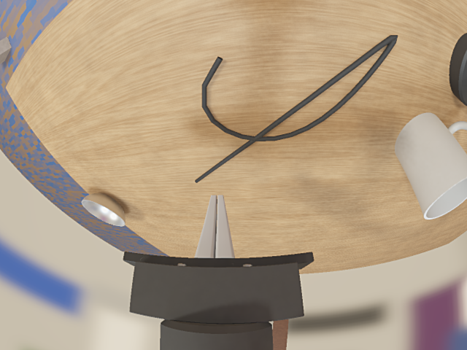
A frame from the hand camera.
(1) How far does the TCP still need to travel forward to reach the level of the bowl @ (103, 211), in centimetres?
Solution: Roughly 11.2 cm ahead of the tips.
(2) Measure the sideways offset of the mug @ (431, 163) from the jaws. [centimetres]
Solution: Around 20.6 cm to the right.
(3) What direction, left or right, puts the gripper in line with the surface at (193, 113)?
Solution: Left.
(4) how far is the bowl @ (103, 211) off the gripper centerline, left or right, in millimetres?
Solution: I'd say 315 mm to the left.
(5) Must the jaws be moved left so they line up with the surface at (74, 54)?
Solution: Yep.
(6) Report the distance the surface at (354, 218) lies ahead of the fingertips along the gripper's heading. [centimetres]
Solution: Looks like 5.9 cm.
